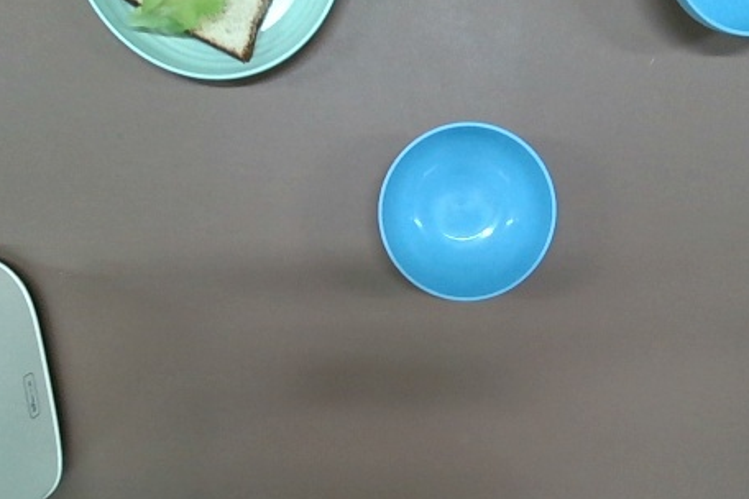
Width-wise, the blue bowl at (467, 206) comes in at 0.133 meters.
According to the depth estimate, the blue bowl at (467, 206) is 0.513 meters from the camera.
